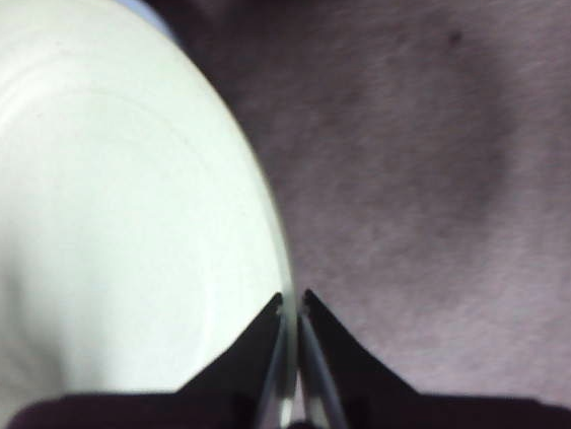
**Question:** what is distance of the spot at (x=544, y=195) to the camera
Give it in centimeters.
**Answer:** ~18.8 cm

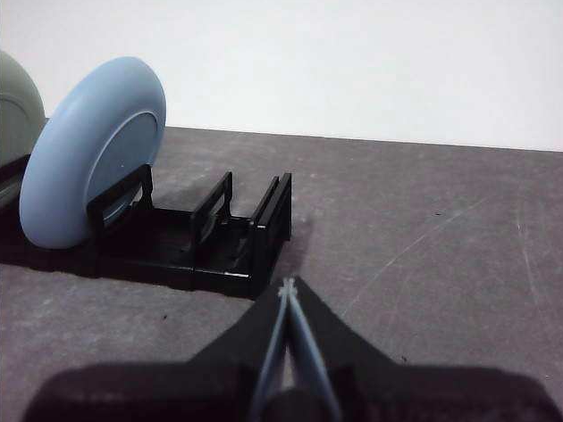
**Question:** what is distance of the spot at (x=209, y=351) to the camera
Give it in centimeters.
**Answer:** ~8.4 cm

